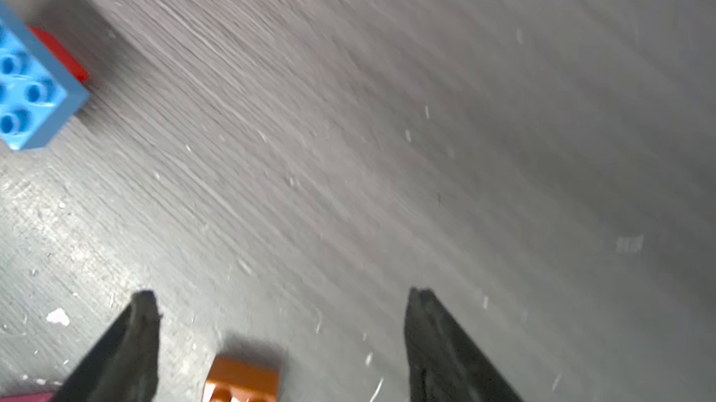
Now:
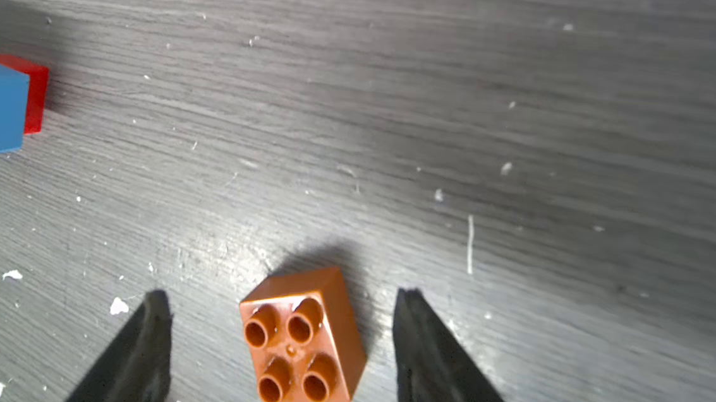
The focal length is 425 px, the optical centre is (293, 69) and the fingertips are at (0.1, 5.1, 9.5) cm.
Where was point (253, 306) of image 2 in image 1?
[215, 386]
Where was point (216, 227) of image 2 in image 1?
[192, 298]
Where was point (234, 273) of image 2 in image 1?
[190, 341]
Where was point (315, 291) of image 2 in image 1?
[269, 396]
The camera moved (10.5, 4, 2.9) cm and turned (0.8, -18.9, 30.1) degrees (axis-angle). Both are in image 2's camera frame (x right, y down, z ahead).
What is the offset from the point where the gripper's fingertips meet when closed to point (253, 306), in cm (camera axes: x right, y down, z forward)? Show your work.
Match in image 1: (215, 386)
Lens distortion: small
With the camera's turn undone = (215, 386) rotated by (-0.8, 18.9, -30.1) degrees = (534, 373)
Disparity in x = 534 - 253 = 281 px
Pixels from centre = 534 - 293 = 241 px
Depth = (focal length * move right - pixels from centre * move ahead) / disparity = (425 * 10.5 - 241 * 2.9) / 281 = (4462.5 - 698.9) / 281 = 3763.6 / 281 = 13.4 cm
Right of the camera ≈ -1.2 cm
Down from the camera ≈ 7.0 cm
Offset = (right, down, depth) - fingertips = (-1.2, 7.0, 13.4) - (0.1, 5.1, 9.5) = (-1.3, 1.9, 3.9) cm
Between the fingers? no
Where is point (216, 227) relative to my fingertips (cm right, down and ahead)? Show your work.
Match in image 1: (192, 298)
Lens distortion: small
With the camera's turn undone = (192, 298) rotated by (-0.8, 18.9, -30.1) degrees = (461, 295)
Disparity in x = 461 - 216 = 245 px
Pixels from centre = 461 - 293 = 168 px
Depth = (focal length * move right - pixels from centre * move ahead) / disparity = (425 * 10.5 - 168 * 2.9) / 245 = (4462.5 - 487.2) / 245 = 3975.3 / 245 = 16.2 cm
Right of the camera ≈ -2.9 cm
Down from the camera ≈ 5.6 cm
Offset = (right, down, depth) - fingertips = (-2.9, 5.6, 16.2) - (0.1, 5.1, 9.5) = (-3.0, 0.5, 6.7) cm
Between the fingers? no
